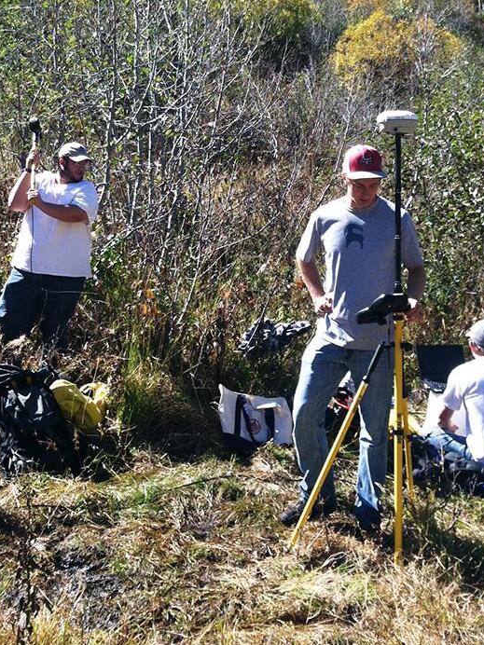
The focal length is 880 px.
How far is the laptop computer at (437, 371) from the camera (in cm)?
547.3
